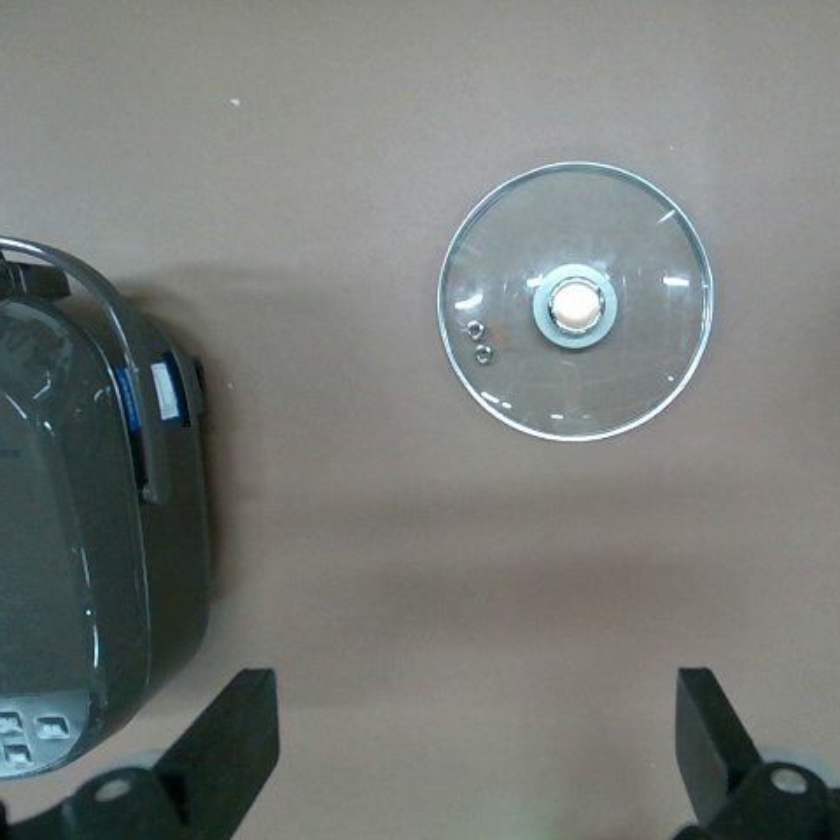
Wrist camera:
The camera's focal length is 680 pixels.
From the end effector fingertips to the lid at pixel (576, 293) it is 18 inches.
